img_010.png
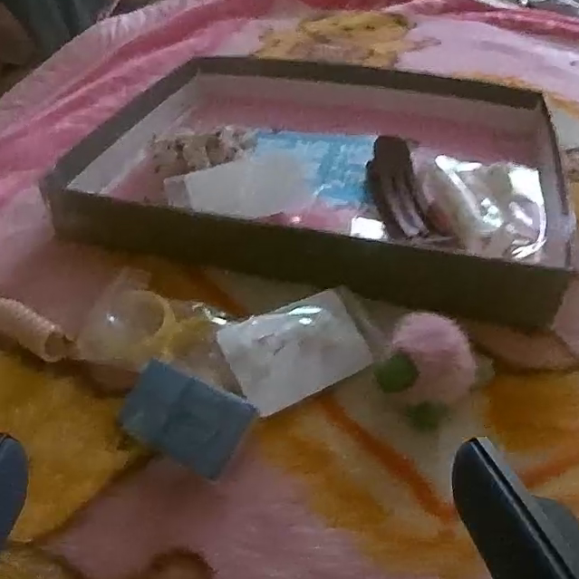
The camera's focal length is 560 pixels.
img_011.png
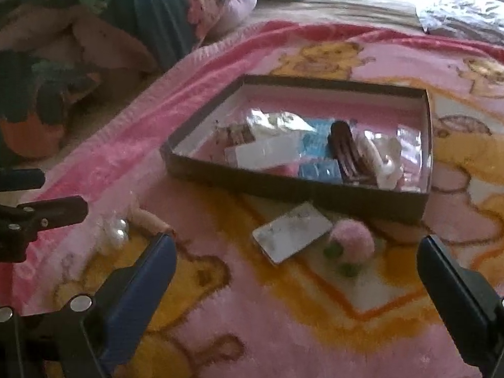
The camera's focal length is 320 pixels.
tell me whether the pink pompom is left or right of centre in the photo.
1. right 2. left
1
